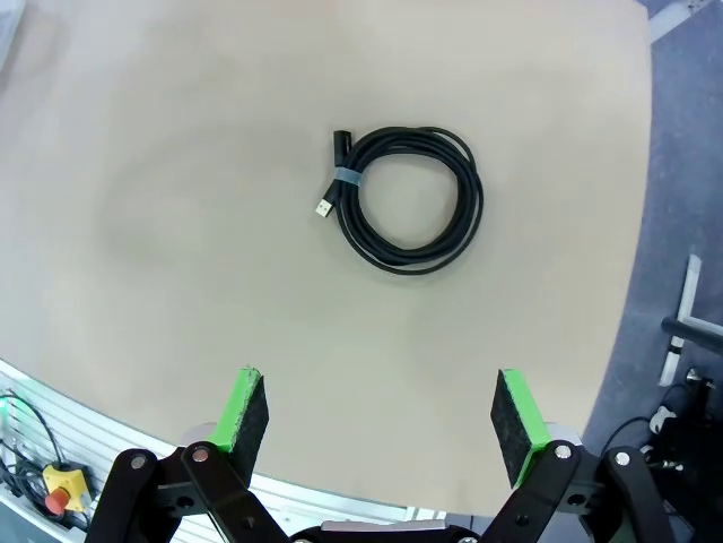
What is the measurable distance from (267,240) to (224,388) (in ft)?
0.493

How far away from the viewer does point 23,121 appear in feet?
1.194

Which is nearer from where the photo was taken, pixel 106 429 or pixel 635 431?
pixel 106 429

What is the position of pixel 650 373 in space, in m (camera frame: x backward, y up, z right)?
(-1.246, -0.356, 1.071)

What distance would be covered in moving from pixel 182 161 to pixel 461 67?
0.276 meters

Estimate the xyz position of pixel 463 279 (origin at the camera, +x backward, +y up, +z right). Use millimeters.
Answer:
(-354, -1, 88)

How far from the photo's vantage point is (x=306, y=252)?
359mm

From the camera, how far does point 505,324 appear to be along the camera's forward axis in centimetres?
35.5

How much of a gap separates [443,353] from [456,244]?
3.86 inches

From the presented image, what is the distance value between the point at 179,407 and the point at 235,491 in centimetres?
35.0

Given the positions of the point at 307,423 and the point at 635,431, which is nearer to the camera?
the point at 307,423

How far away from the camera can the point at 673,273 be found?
3.923 ft

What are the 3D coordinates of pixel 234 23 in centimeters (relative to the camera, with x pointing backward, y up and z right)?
(-34.2, 25.5, -12.9)

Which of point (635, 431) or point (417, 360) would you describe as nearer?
point (417, 360)

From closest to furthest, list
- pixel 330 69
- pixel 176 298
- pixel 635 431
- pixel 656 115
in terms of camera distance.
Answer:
pixel 330 69, pixel 176 298, pixel 656 115, pixel 635 431

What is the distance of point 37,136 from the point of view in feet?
1.195

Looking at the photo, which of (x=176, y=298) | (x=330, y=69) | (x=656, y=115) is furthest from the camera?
(x=656, y=115)

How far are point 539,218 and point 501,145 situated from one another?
0.244 feet

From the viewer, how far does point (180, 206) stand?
362mm

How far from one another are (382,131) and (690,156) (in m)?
1.474

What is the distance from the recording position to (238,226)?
360 mm

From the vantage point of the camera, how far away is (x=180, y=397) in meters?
0.379

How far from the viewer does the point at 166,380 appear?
379 mm
